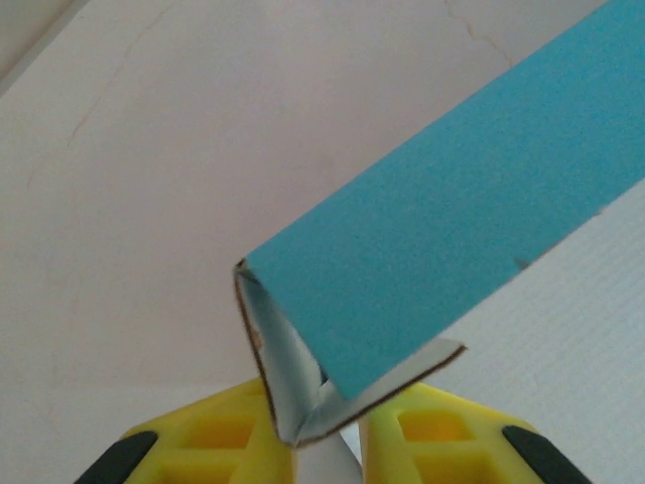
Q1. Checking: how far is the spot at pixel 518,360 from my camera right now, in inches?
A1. The picture puts the spot at pixel 518,360 at a depth of 6.6 inches.

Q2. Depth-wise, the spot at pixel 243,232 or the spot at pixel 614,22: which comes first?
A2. Comparing the spot at pixel 243,232 with the spot at pixel 614,22, the nearer to the camera is the spot at pixel 614,22.

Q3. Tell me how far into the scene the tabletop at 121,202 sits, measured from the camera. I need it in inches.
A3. Along the camera's viewing axis, the tabletop at 121,202 is 8.7 inches out.

